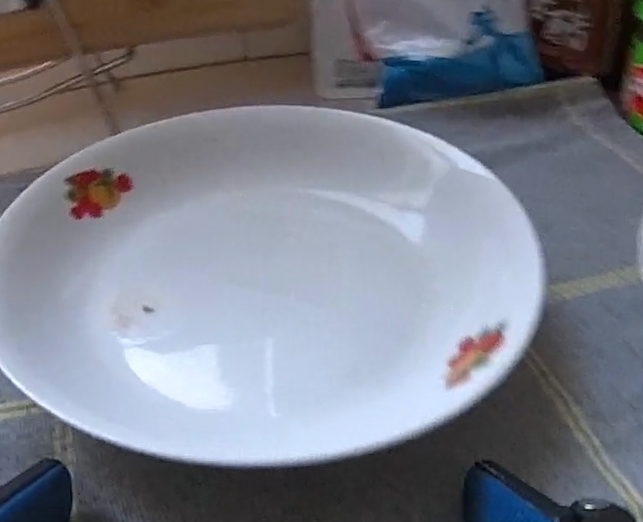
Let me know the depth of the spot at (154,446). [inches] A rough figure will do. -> It's roughly 5 in from the lens.
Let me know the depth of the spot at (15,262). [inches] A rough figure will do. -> It's roughly 7 in from the lens.
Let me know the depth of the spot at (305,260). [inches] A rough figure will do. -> It's roughly 9 in from the lens.
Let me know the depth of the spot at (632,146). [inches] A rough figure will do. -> It's roughly 13 in from the lens.
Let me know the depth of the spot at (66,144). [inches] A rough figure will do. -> It's roughly 12 in from the lens.
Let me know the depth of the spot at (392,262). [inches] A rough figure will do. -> It's roughly 9 in from the lens.
